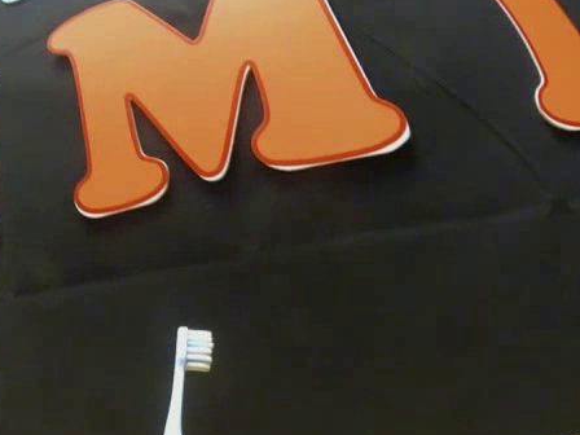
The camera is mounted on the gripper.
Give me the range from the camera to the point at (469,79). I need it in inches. 15.0 inches.
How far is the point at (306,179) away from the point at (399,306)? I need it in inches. 6.4 inches.
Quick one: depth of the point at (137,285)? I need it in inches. 16.7 inches.
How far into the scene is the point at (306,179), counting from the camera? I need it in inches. 15.9 inches.
